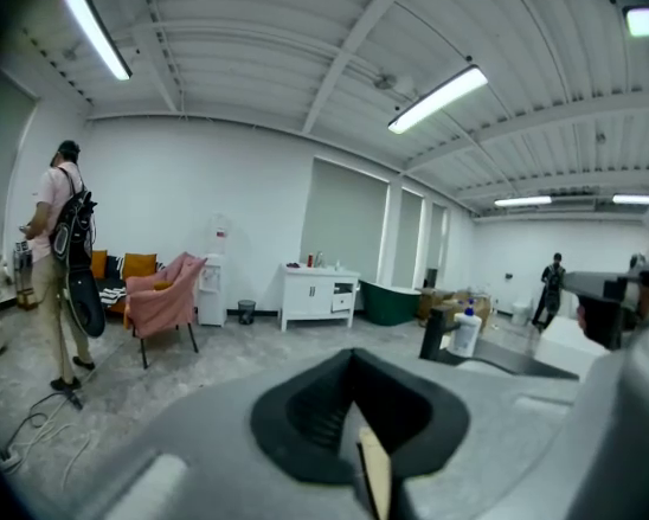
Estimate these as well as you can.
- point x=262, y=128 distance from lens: 221 centimeters
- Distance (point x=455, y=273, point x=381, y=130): 365 centimeters
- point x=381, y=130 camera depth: 213 centimeters
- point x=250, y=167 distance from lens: 224 centimeters
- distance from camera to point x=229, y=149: 211 centimeters
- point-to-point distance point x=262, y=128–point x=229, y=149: 56 centimeters
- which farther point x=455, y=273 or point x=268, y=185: Point x=455, y=273
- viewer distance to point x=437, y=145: 210 centimeters
